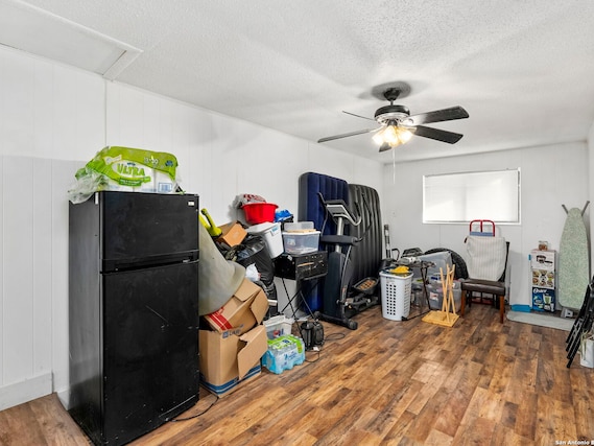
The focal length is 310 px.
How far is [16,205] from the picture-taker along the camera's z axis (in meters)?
2.10

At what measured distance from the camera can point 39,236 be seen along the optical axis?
2.19 m

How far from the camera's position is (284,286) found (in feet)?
12.2

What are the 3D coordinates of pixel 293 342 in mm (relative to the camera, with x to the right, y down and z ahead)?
(-23, 1068, 2821)

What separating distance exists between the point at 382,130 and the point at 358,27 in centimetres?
100

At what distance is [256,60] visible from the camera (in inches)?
83.4

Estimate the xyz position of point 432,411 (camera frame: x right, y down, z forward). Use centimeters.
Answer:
(92, 127, 209)

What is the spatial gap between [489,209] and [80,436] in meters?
5.43

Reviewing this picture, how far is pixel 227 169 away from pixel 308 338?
6.17 ft

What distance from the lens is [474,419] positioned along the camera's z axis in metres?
1.99

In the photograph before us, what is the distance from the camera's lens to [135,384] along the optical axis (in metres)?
1.90

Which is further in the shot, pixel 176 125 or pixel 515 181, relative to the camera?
pixel 515 181

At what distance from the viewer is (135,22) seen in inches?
69.3

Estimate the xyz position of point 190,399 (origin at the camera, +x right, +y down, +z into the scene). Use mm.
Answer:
(-718, 1198, 2167)

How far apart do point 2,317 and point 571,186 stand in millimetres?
6118

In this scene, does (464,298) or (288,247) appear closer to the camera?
(288,247)

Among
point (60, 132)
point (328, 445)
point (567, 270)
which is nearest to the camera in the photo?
point (328, 445)

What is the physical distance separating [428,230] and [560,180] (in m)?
1.95

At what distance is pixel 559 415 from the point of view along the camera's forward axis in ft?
6.55

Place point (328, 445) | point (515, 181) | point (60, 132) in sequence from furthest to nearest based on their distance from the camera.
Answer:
1. point (515, 181)
2. point (60, 132)
3. point (328, 445)

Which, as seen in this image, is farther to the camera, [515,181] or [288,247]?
[515,181]

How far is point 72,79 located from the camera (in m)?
2.32

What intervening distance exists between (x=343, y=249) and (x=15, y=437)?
3145 millimetres
